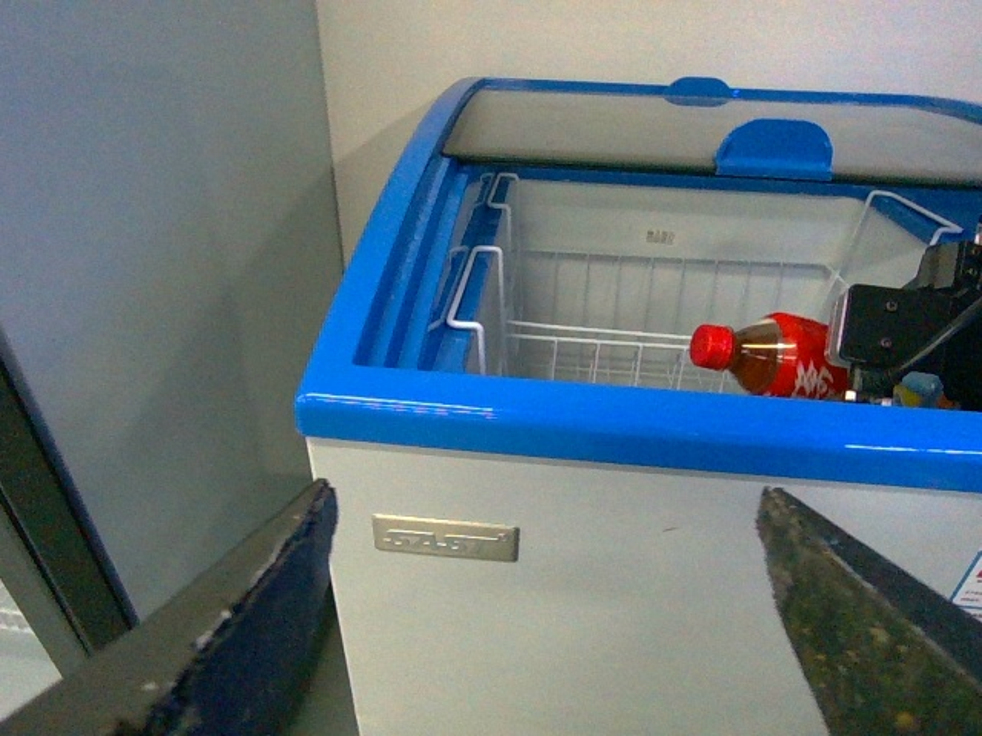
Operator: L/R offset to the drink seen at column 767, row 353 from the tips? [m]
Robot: The side offset from the fingertips to the drink seen at column 767, row 353 works out to 0.162 meters right.
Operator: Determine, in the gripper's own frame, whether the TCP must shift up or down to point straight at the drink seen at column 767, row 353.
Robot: In the end effector's frame, pointing straight at the drink seen at column 767, row 353 requires the gripper to move down.
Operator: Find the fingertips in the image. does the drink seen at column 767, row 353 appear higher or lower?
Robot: The drink seen at column 767, row 353 is higher in the image.
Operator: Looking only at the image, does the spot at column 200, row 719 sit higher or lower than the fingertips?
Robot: In the image, the spot at column 200, row 719 appears lower than the fingertips.
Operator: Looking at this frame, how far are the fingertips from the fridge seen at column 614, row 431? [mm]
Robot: The distance separating the fridge seen at column 614, row 431 from the fingertips is 149 millimeters.
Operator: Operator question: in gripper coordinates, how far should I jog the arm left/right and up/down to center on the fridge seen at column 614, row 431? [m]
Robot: In the end effector's frame, pointing the fingers straight at the fridge seen at column 614, row 431 calls for a shift of 0.041 meters right and 0.072 meters down.
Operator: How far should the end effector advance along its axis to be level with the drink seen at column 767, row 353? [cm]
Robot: To be level with the drink seen at column 767, row 353, the gripper must still advance 25.4 centimeters.
